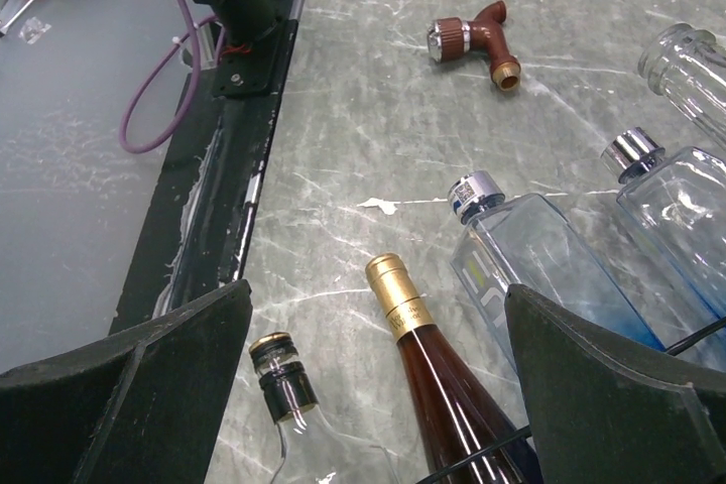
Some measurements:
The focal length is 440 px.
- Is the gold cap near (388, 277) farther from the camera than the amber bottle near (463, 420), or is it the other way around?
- The gold cap
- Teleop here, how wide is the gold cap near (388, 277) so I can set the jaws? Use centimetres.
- 2.5 cm
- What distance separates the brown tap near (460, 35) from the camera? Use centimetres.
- 41.1 cm
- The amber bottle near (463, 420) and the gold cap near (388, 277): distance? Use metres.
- 0.104 m
